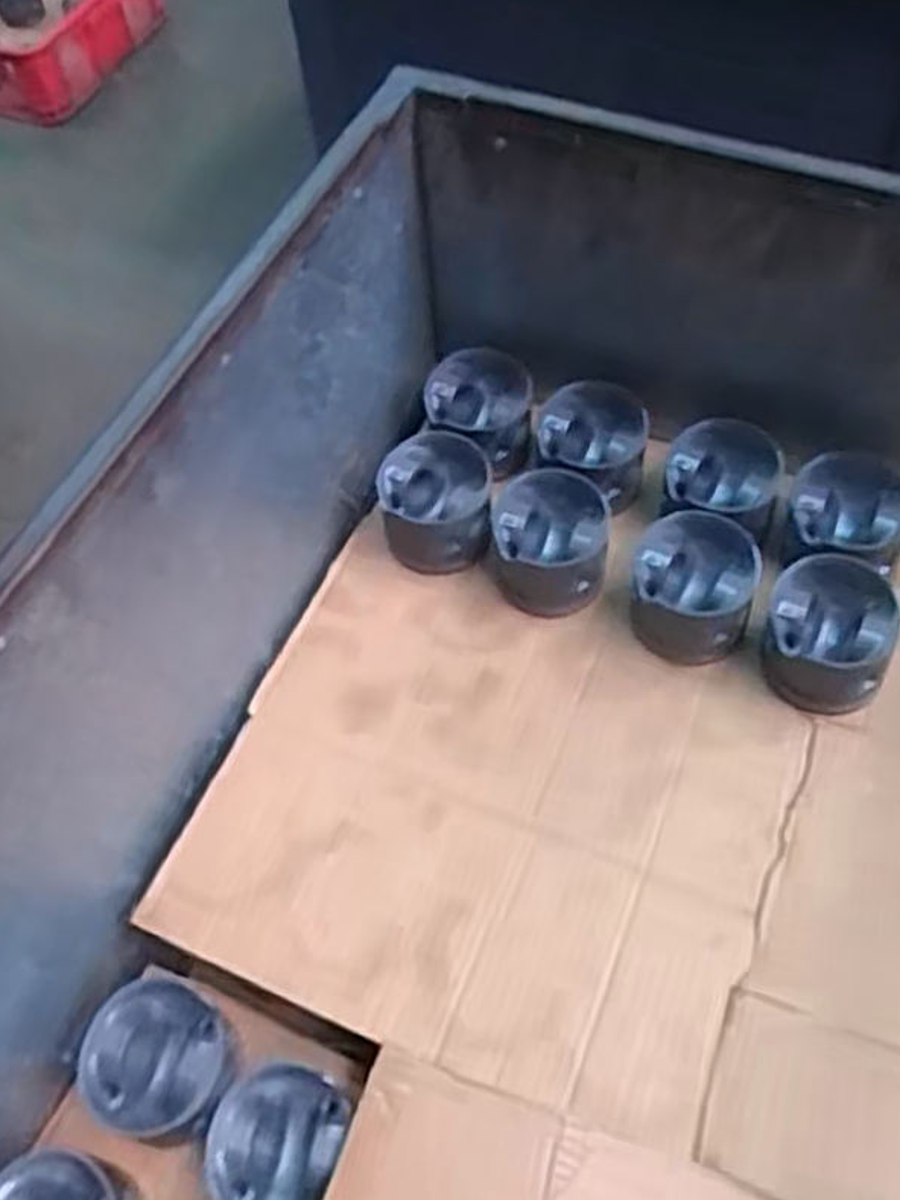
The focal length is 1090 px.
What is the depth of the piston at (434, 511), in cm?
88.9
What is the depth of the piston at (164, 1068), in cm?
71.3
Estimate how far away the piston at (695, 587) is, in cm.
82.0
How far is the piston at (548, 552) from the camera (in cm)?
86.0
